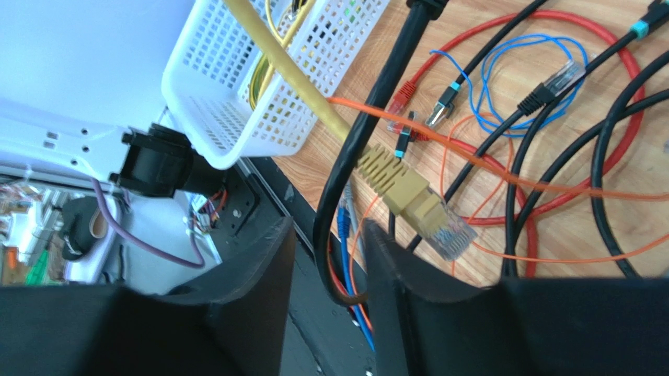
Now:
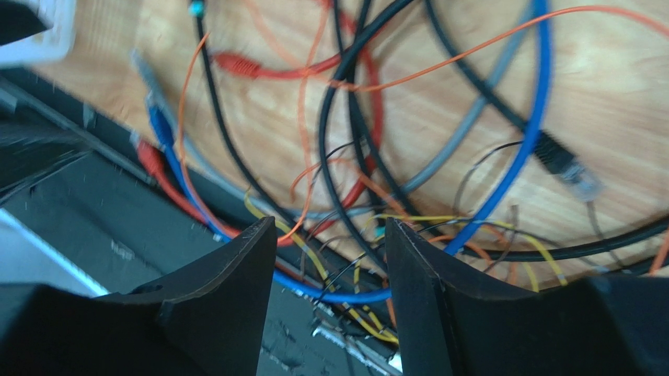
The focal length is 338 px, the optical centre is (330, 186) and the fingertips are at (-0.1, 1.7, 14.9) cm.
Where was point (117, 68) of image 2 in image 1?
[325, 171]
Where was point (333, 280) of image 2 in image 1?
out of view
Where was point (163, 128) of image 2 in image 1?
[344, 225]
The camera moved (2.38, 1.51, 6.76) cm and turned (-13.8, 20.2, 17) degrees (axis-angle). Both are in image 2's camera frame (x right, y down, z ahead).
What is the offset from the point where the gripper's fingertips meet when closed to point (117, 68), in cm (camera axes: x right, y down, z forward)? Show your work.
In image 1: (325, 171)
Lens distortion: small
Without the rotation = (325, 171) rotated by (13.8, -20.2, -17) degrees = (180, 105)
Disparity in x = 180 − 117 = 63 px
Pixels from centre = 180 − 330 = -150 px
Depth = (focal length × move right − pixels from centre × move ahead) / disparity = (338 × 2.38 − (-150) × 6.76) / 63 = (804.44 − (-1014)) / 63 = 1818.44 / 63 = 28.9 cm
Right of the camera ≈ -18.4 cm
Down from the camera ≈ -10.3 cm
Offset = (right, down, depth) − fingertips = (-18.4, -10.3, 28.9) − (-0.1, 1.7, 14.9) = (-18.3, -12.0, 14.0) cm
Would the fingertips close on that exact spot? no
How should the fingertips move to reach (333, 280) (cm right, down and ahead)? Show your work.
In image 1: out of view, so can't triangulate
Depth ≈ 21.9 cm
Right of the camera = (x − centre x) × depth / focal length = (333 − 330) × 21.9 / 338 = 0.2 cm
Down from the camera = (y − centre y) × depth / focal length = (280 − 186) × 21.9 / 338 = 6.1 cm
Offset = (right, down, depth) − fingertips = (0.2, 6.1, 21.9) − (-0.1, 1.7, 14.9) = (0.3, 4.4, 7.0) cm
Would the fingertips close on that exact spot? no
